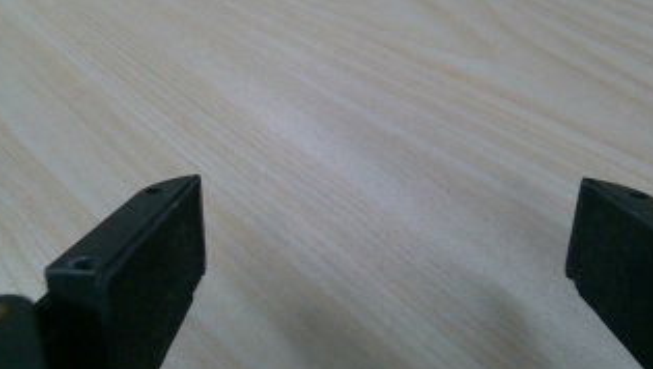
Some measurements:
[request] What's the z-distance of the surface at x=446, y=25 from the camera? Tell me briefly.
[reply] That's 6.7 inches.
[request] Which one's further back, the surface at x=417, y=19 or the surface at x=546, y=119? Tell me briefly.
[reply] My answer is the surface at x=417, y=19.
[request] The surface at x=36, y=63 or the surface at x=276, y=146, farther from camera? Tell me briefly.
[reply] The more distant is the surface at x=36, y=63.
[request] Find the distance between the surface at x=521, y=3 and the camera. Tell me briefly.
[reply] It's roughly 6.8 inches from the lens.
[request] 10 inches — is the surface at x=378, y=123 closer than that to the camera? Yes or no?
[reply] Yes.
[request] Please give distance of the surface at x=521, y=3 from the surface at x=36, y=63. Tell me briefly.
[reply] Just about 7.6 inches.
